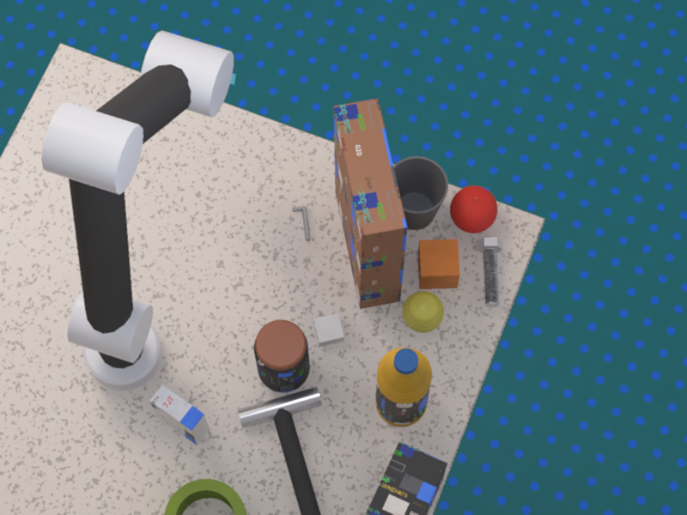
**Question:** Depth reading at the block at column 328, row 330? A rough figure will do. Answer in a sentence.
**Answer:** The depth of the block at column 328, row 330 is 2.1 meters.

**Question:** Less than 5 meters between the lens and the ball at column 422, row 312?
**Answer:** Yes.

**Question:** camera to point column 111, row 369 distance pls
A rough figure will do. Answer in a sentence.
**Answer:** Along the camera's viewing axis, point column 111, row 369 is 2.1 meters out.

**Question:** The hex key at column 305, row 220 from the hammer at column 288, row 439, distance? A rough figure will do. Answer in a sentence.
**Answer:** The hex key at column 305, row 220 and the hammer at column 288, row 439 sit about 0.3 meters from each other.

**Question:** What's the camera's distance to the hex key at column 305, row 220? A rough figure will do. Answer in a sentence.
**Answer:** The scene depth at the hex key at column 305, row 220 is 2.2 meters.

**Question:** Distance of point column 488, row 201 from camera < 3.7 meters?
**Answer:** Yes.

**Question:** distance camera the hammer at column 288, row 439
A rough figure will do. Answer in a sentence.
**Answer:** From the viewpoint of this photo, the hammer at column 288, row 439 is 2.0 meters away.

